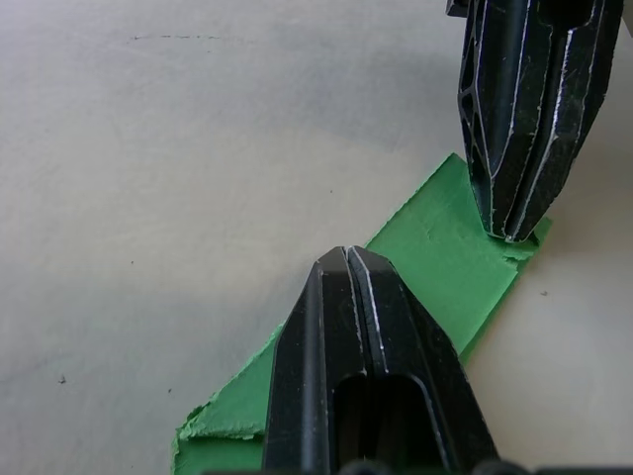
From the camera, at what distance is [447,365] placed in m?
0.062

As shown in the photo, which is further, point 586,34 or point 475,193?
point 475,193

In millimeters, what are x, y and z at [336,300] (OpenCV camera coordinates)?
(4, 12, 71)

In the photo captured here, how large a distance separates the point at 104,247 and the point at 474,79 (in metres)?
0.102

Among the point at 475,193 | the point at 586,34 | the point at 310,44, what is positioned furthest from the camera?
the point at 310,44

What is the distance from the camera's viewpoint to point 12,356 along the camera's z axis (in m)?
0.084

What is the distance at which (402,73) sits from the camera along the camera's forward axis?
0.460 ft

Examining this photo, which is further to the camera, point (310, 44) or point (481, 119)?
point (310, 44)

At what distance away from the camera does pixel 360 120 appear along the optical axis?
12.7 centimetres

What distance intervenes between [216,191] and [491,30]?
81 mm

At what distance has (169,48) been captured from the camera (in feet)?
0.442

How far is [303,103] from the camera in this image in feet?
0.422

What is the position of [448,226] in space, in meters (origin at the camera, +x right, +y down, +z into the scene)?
(0.038, -0.003, 0.112)

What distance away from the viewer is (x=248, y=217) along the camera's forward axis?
105mm

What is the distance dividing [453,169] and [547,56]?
40 mm

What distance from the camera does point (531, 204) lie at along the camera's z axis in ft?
0.323

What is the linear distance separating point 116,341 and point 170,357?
13 millimetres

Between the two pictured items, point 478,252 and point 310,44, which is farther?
point 310,44

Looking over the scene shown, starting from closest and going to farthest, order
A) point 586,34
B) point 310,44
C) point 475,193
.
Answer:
1. point 586,34
2. point 475,193
3. point 310,44

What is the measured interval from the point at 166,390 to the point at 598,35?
12.4 centimetres

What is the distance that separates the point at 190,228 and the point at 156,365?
3.5cm

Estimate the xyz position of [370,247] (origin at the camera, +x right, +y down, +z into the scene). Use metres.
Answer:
(0.015, 0.003, 0.107)

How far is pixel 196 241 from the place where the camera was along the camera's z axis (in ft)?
0.327
